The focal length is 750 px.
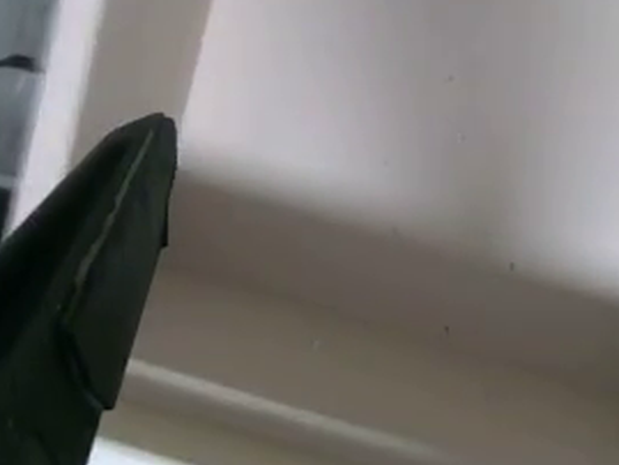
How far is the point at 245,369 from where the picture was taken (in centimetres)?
36.4

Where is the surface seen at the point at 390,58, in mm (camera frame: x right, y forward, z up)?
(46, 418, 98)

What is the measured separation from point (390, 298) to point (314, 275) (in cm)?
4.7

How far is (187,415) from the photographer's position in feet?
1.112

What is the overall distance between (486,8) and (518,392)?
8.40 inches

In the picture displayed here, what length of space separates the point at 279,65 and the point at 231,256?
11.7cm

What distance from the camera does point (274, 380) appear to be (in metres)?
0.360

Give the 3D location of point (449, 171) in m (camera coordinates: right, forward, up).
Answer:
(0.082, 0.429, 0.035)

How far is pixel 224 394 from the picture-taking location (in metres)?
0.342

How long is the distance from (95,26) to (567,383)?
33.0cm

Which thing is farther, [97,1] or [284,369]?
[284,369]

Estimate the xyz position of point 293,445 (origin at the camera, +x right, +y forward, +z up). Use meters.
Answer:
(-0.005, 0.335, -0.090)

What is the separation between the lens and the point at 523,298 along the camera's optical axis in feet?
1.434

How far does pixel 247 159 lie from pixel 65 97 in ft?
0.607

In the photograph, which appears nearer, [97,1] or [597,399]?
[97,1]

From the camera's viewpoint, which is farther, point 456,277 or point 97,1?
point 456,277

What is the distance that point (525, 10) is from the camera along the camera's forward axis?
0.392 meters

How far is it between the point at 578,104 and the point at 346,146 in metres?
0.135

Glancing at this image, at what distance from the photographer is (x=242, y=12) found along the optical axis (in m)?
0.422

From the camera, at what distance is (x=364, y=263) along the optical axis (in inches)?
17.74

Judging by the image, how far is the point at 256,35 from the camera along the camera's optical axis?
425mm
